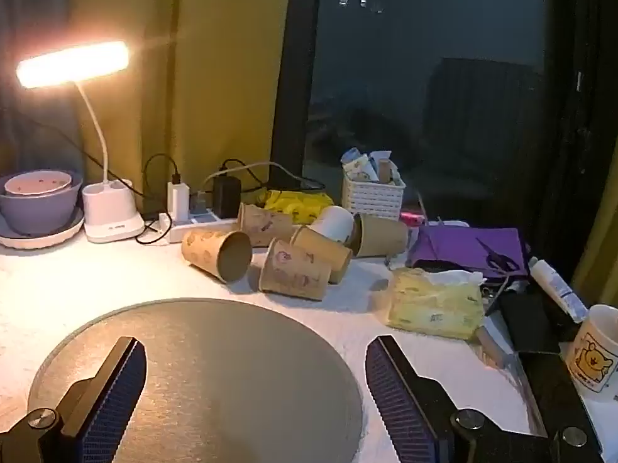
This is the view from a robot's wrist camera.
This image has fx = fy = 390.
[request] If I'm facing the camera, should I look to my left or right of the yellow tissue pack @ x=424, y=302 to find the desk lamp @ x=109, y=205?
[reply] Right.
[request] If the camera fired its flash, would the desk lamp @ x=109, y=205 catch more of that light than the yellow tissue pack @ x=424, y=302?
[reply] No.
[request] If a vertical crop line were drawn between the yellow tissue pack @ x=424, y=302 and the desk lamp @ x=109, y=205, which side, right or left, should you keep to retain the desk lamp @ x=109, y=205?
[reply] Left.
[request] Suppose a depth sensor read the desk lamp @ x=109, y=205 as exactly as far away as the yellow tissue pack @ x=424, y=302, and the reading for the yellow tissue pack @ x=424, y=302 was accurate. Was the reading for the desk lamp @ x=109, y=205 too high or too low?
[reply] Too low.
